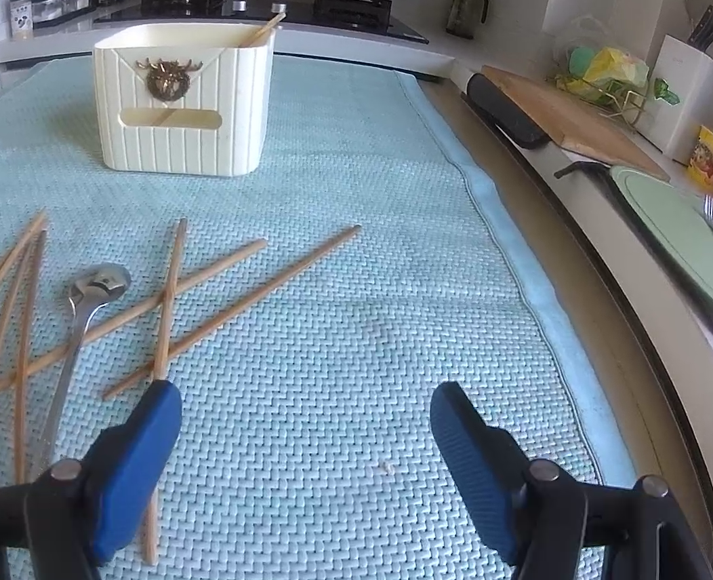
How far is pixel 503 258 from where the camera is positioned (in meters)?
0.364

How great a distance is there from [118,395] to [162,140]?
0.241 m

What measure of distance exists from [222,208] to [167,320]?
0.135m

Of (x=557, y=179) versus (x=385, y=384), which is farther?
(x=557, y=179)

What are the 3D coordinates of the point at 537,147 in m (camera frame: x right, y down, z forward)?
(0.237, -0.177, 0.478)

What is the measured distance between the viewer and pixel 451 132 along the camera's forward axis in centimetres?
56.3

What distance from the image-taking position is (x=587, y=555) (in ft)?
0.594

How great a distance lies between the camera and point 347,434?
0.216 metres

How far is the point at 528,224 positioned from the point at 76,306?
0.425 metres

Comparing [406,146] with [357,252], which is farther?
[406,146]

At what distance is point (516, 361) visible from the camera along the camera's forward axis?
0.279 metres

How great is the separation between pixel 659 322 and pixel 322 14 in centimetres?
93.9

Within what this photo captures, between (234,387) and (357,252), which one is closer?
(234,387)

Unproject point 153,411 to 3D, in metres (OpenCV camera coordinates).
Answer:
(-0.049, 0.030, 0.090)

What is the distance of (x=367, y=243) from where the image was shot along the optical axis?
34.0cm

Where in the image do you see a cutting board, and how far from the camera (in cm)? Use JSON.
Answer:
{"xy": [568, 115], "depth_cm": 51.7}

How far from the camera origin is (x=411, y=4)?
111.2cm

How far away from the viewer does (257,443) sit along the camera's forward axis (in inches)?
7.92
